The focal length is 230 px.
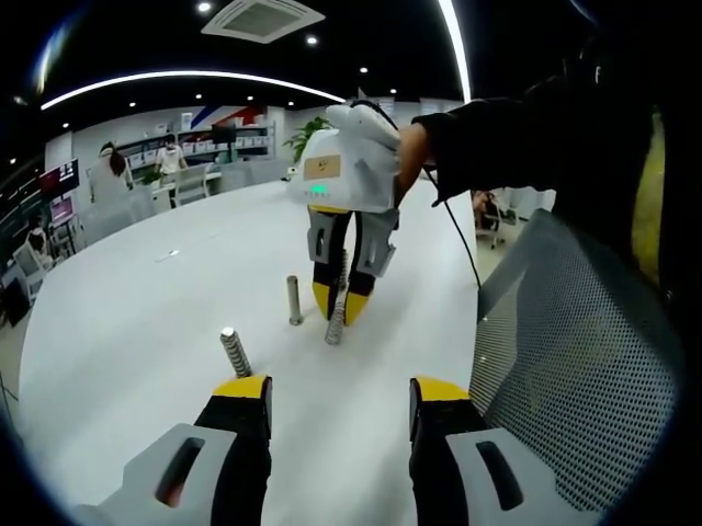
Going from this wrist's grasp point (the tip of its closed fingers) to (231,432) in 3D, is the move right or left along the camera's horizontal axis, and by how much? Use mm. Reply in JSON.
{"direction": "left", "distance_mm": 42}

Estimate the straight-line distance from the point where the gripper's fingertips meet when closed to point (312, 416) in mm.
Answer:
80

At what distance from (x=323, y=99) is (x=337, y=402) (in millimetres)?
6877

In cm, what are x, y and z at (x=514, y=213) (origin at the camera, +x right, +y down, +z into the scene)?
(234.7, -82.0, 254.1)

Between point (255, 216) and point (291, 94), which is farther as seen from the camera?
point (291, 94)

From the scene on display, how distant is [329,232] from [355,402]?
0.509 ft

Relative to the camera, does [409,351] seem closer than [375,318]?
Yes

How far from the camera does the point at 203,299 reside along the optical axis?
0.286 meters

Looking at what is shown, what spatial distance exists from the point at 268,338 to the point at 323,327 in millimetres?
63

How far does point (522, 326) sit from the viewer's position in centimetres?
20.0

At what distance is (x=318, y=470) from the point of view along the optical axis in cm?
11.9

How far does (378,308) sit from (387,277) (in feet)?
0.265

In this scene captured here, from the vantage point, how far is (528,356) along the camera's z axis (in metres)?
0.165

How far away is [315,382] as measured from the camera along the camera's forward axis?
191 mm

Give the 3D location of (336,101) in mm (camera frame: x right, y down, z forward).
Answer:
(-274, -4590, 5027)

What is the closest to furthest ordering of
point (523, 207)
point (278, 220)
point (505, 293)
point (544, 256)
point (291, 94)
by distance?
point (544, 256) < point (505, 293) < point (278, 220) < point (523, 207) < point (291, 94)

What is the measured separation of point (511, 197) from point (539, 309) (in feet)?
9.907

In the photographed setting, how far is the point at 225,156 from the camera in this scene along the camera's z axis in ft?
10.747

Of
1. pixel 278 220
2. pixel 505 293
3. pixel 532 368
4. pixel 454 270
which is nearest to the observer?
pixel 532 368

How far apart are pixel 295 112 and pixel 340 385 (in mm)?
7291

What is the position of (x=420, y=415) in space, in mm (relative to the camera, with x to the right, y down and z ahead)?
(30, 58, 78)

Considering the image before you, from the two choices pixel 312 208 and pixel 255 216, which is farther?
pixel 255 216

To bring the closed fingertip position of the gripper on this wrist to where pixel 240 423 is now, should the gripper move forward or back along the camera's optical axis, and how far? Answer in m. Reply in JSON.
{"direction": "back", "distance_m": 0.051}

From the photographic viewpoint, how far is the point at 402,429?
0.492ft

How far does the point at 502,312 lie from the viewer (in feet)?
0.818

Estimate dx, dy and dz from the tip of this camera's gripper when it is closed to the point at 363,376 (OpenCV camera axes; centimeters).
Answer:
(1.2, 3.8, 8.3)

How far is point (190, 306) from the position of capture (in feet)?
0.888
